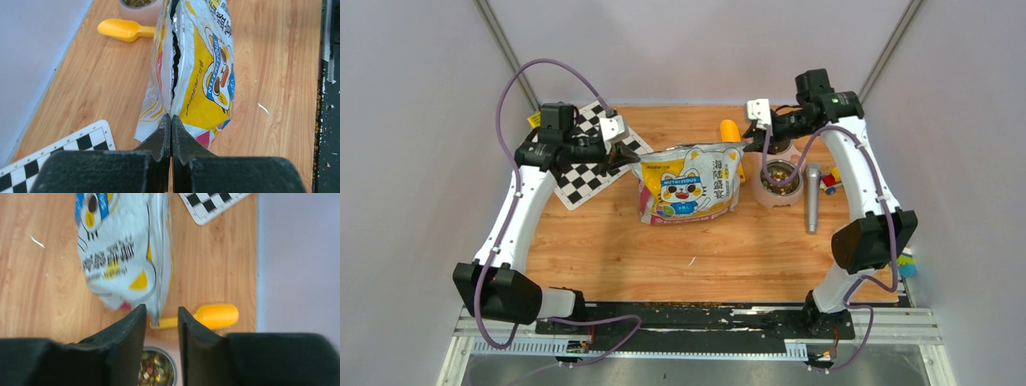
Ranking the bag @ 124,249 and the point at 202,226 by depth, the farther comes out as the point at 202,226.
Of the point at 319,216 and the point at 103,211, the shallower in depth is the point at 103,211.
The point at 200,274 appears at a camera distance of 483 mm.
The actual distance between the bag @ 124,249 and the point at 39,259 is close to 277 mm.
The point at 39,259 appears at a camera distance of 355 mm.
Judging by eye, the point at 240,257 is 537 mm from the camera.
